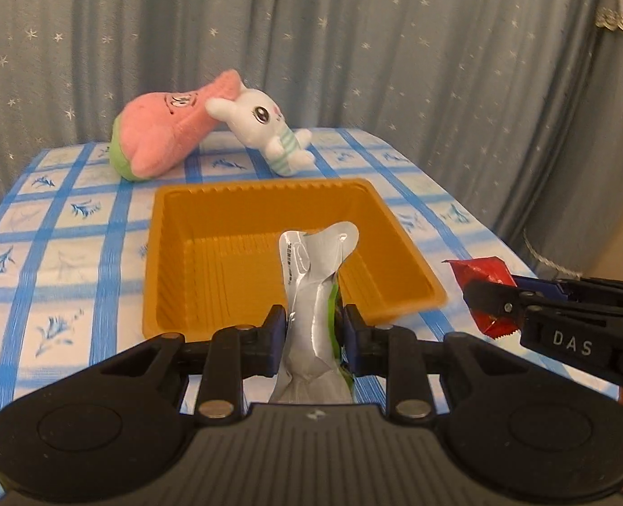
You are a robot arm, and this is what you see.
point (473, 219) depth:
537 mm.
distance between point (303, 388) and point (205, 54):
656 mm.
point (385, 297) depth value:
376 mm.
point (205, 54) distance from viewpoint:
559 mm.
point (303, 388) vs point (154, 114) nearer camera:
Point (303, 388).
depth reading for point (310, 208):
428 mm.
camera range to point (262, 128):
475 mm.
